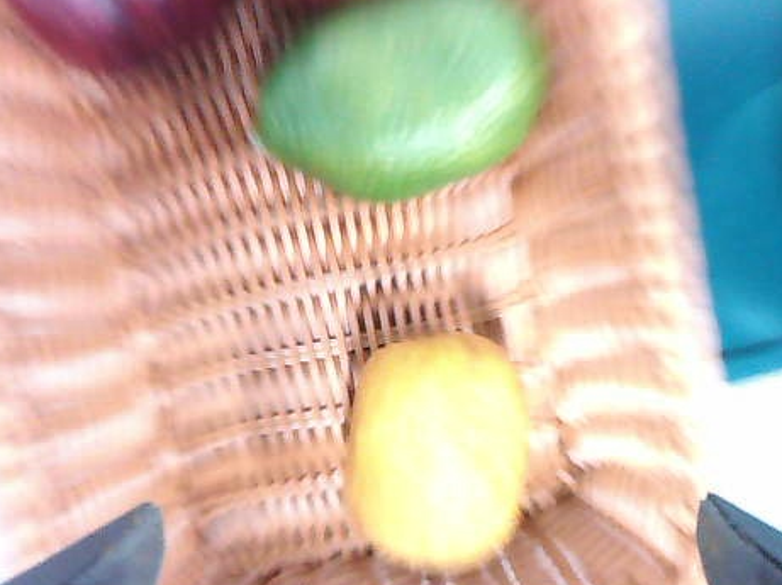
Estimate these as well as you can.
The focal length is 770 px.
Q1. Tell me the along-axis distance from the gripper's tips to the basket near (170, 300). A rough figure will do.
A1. ~0.14 m

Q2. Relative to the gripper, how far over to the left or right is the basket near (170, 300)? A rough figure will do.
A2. left by 0.09 m

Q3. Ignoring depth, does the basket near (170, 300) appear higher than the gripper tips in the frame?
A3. yes

